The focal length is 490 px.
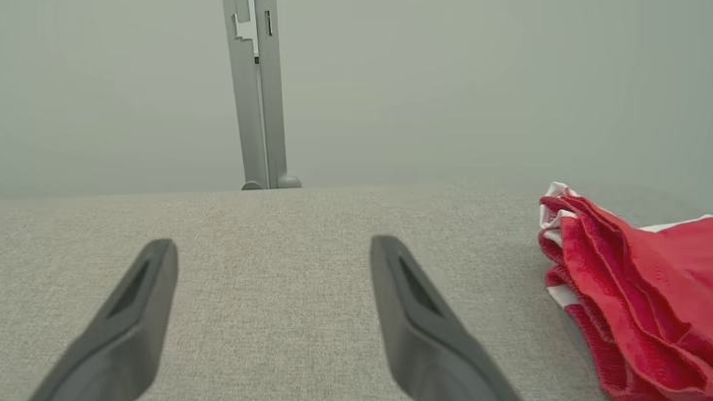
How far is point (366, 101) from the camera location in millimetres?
782

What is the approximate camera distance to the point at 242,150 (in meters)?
0.788

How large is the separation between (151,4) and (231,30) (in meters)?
0.124

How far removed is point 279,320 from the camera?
0.296m

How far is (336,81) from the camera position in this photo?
76.3 centimetres

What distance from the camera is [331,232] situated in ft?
1.313

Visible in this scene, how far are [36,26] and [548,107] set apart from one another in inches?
31.12

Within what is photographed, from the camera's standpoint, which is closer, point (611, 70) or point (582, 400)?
point (582, 400)

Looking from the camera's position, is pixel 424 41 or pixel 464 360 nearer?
pixel 464 360

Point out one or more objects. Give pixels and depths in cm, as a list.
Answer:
- folded garment [699, 315]: 25.0 cm

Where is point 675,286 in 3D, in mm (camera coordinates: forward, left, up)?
(260, -149, -41)

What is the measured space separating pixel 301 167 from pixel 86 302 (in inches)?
21.58

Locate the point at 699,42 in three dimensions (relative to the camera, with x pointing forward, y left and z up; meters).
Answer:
(0.775, -0.474, 0.220)

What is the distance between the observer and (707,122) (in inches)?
32.75

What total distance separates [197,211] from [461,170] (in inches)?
20.48

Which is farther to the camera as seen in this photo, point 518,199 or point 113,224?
point 518,199

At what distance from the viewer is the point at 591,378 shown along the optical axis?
275mm

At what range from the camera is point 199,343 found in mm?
274
